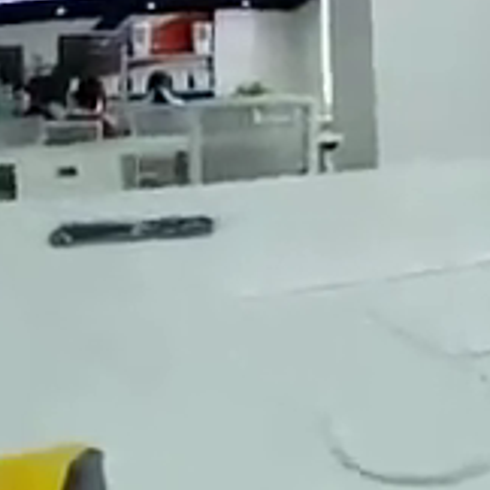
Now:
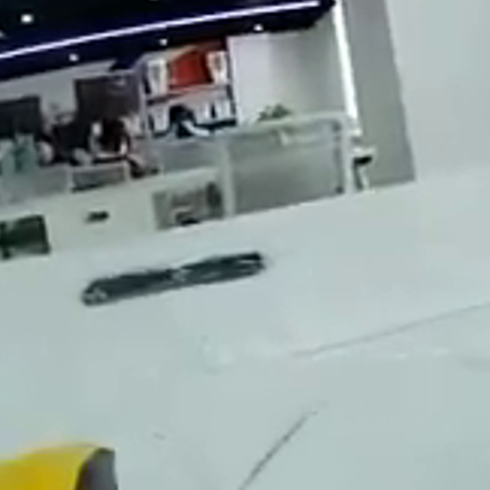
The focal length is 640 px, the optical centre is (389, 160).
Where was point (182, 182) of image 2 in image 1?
[153, 148]
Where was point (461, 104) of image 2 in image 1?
[432, 102]
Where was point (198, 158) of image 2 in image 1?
[170, 125]
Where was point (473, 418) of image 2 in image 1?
[356, 360]
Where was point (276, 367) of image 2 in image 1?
[210, 309]
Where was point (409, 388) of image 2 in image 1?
[313, 334]
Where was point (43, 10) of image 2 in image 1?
out of view
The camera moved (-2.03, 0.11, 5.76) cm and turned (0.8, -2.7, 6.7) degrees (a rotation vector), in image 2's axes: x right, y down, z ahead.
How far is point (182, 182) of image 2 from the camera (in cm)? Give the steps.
Same point in image 1: (153, 148)
Lens distortion: too large to triangulate
Depth by eye ≈ 217.0 cm
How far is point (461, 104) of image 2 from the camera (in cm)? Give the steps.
Same point in image 1: (432, 102)
Lens distortion: small
With the camera's turn undone = (432, 102) rotated by (-0.8, 2.7, -6.7) degrees = (456, 104)
Disparity in x = 456 - 461 = -5 px, too small to triangulate
Depth by eye ≈ 284.3 cm
